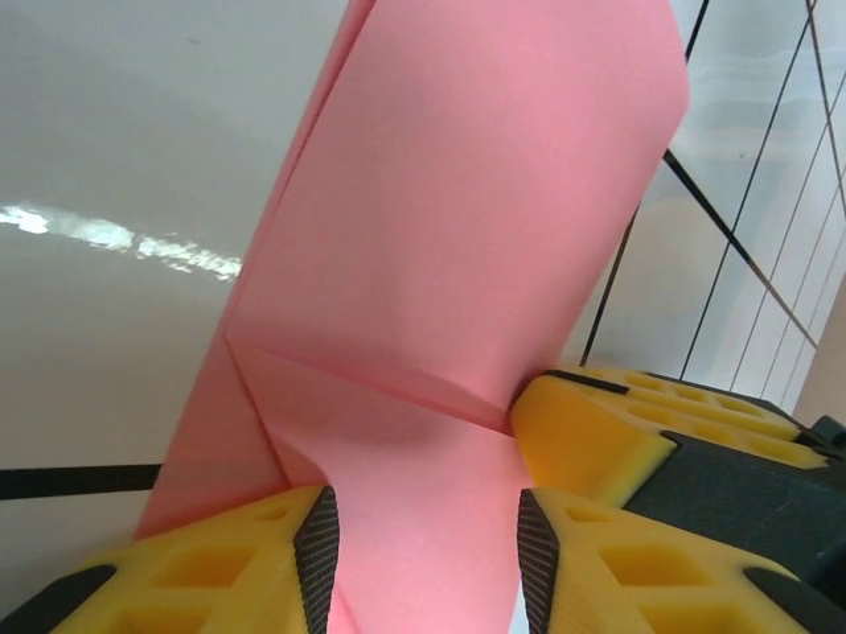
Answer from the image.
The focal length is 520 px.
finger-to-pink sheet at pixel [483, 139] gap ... 7.1cm.
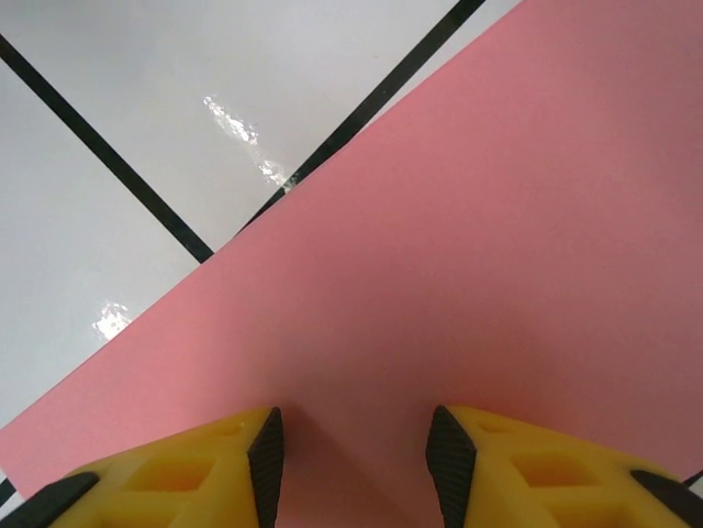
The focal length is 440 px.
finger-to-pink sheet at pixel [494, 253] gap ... 4.7cm.
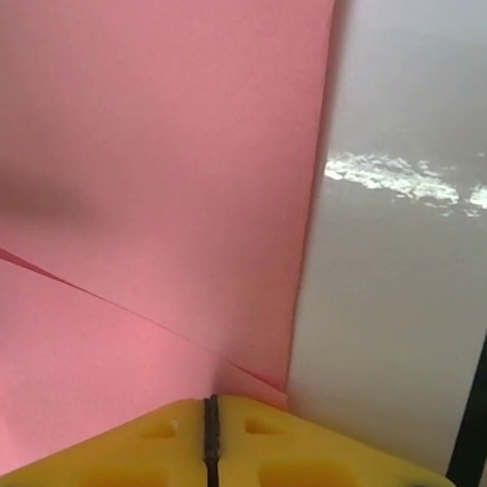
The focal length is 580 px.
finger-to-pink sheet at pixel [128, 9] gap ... 7.0cm.
